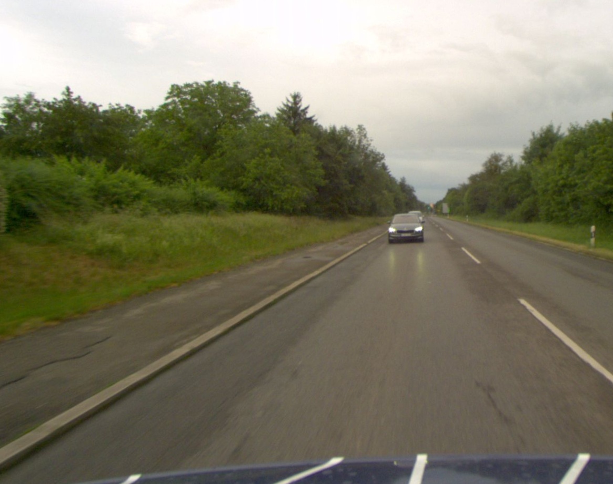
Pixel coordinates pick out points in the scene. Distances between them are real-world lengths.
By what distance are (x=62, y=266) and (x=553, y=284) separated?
11195mm

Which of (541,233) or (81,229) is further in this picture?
(541,233)

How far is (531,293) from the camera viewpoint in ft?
29.5

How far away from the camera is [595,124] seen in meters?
25.4

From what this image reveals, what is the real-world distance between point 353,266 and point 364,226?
81.1ft

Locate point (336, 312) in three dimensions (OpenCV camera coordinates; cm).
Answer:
(61, 120, 829)

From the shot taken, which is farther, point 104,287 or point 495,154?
point 495,154

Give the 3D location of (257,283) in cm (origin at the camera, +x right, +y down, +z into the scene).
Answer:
(-93, 92, 1149)

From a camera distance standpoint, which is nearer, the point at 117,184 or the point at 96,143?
the point at 117,184

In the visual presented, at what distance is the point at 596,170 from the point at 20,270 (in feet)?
81.5

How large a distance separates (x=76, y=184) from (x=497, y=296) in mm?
13904

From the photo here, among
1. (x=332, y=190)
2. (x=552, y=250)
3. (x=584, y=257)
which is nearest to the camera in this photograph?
(x=584, y=257)

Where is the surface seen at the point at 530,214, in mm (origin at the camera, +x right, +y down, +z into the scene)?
(22331, -2647, 43756)

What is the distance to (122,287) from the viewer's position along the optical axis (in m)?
12.0

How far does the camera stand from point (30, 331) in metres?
7.51

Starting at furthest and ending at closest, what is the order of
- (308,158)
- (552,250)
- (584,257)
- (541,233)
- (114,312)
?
1. (308,158)
2. (541,233)
3. (552,250)
4. (584,257)
5. (114,312)

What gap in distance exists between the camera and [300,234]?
28.4m

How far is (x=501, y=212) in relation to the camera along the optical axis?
58.7 metres

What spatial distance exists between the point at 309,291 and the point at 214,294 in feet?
6.23

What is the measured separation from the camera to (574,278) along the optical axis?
11.0m

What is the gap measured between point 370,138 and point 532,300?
64962 mm

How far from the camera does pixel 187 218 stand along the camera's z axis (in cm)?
2154

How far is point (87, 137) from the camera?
30112 mm
